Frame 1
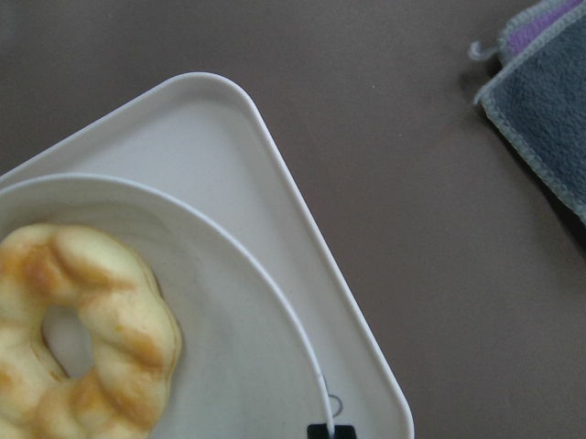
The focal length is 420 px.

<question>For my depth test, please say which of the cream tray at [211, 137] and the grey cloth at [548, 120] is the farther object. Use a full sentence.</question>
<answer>Of the two, the cream tray at [211, 137] and the grey cloth at [548, 120], the farther is the cream tray.</answer>
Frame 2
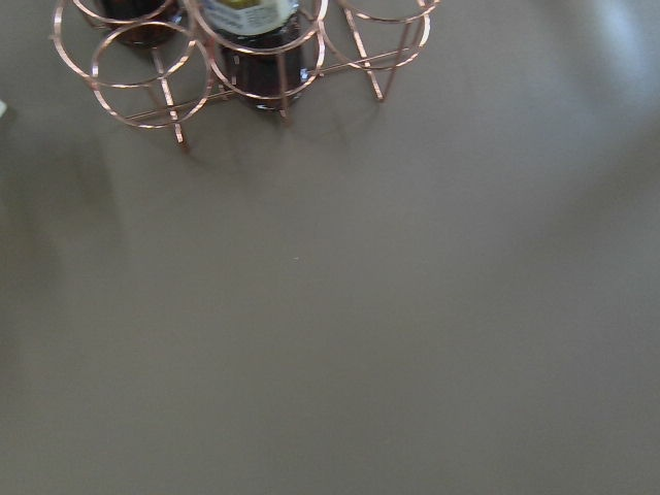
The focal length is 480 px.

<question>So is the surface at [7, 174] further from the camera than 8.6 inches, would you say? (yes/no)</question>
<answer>yes</answer>
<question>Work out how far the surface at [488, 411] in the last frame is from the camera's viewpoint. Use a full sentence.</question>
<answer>The estimated depth of the surface at [488, 411] in the last frame from the camera is 15.4 inches.</answer>
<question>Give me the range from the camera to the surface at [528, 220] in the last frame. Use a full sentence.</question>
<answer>The depth of the surface at [528, 220] in the last frame is 16.7 inches.</answer>
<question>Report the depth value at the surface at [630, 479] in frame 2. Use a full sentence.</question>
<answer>The z-distance from the camera to the surface at [630, 479] in frame 2 is 15.5 inches.</answer>
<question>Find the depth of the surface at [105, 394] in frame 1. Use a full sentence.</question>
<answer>The camera is separated from the surface at [105, 394] in frame 1 by 6.6 inches.</answer>
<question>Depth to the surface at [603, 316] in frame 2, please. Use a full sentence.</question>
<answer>The camera is separated from the surface at [603, 316] in frame 2 by 16.4 inches.</answer>
